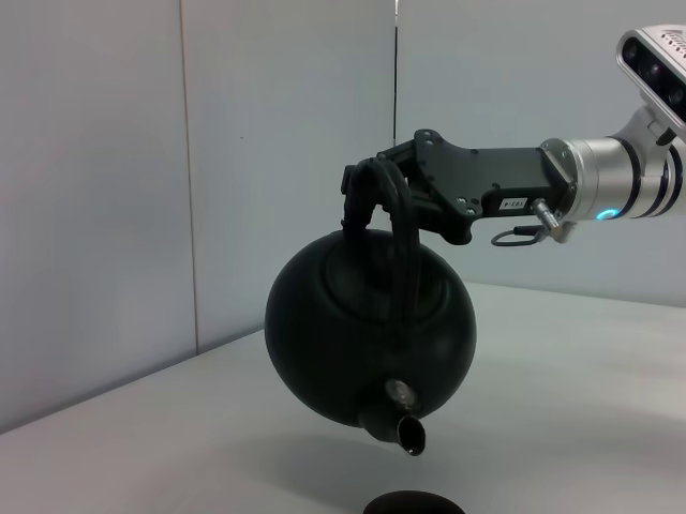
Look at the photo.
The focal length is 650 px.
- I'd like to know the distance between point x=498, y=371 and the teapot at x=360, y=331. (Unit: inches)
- The distance of point x=498, y=371 from the teapot at x=360, y=331 is about 11.6 inches.
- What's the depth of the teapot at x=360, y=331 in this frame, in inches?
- Along the camera's viewing axis, the teapot at x=360, y=331 is 13.3 inches out.
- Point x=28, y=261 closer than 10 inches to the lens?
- no
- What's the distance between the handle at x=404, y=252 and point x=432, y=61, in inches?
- Between the handle at x=404, y=252 and point x=432, y=61, the distance is 25.4 inches.
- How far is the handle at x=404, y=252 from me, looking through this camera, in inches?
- In camera coordinates, the handle at x=404, y=252 has a depth of 12.8 inches.
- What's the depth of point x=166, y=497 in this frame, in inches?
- The z-distance from the camera to point x=166, y=497 is 15.5 inches.
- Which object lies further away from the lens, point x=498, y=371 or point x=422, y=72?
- Between point x=498, y=371 and point x=422, y=72, the more distant from the lens is point x=422, y=72.
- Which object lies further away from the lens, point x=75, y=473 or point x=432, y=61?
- Comparing point x=75, y=473 with point x=432, y=61, the object at greater depth is point x=432, y=61.
